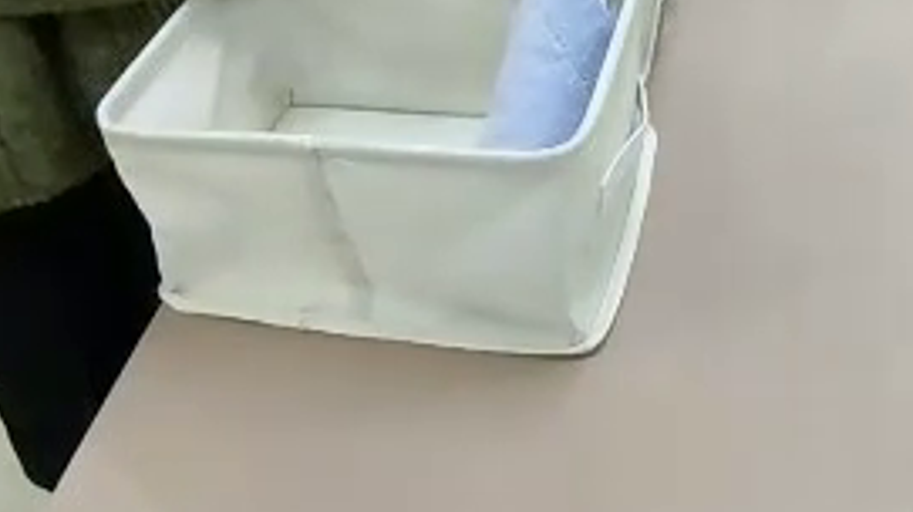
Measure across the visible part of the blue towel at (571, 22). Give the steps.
True size ~ 5.3 cm
Opposite edges: (519, 9), (611, 33)
Size in the image = sqrt((611 - 519)**2 + (33 - 9)**2) = 95 px
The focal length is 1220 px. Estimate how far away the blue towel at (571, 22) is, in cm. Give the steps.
Distance = focal length * true size / size in the image = 1220 * 5.3 / 95 = 68.1 cm
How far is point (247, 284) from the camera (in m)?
0.704
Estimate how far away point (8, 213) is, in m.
0.847
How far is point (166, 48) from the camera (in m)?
0.741
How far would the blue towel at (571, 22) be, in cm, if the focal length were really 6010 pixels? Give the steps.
Distance = focal length * true size / size in the image = 6010 * 5.3 / 95 = 335.3 cm
